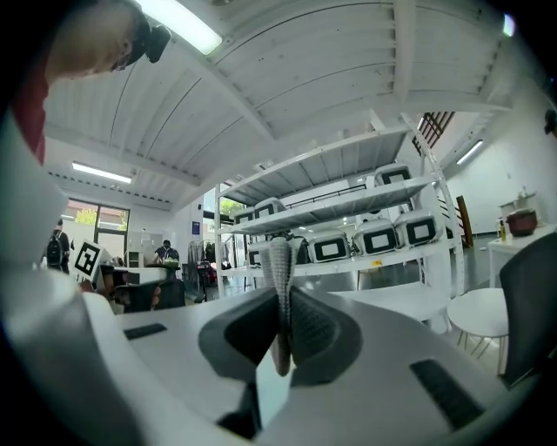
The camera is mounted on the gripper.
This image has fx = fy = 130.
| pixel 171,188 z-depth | 2.736 m |
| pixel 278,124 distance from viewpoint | 1.663 m |
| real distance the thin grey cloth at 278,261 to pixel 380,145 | 1.311 m |
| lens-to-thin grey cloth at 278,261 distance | 0.098 m |
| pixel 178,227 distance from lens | 3.476 m |
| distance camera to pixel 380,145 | 0.860 m |
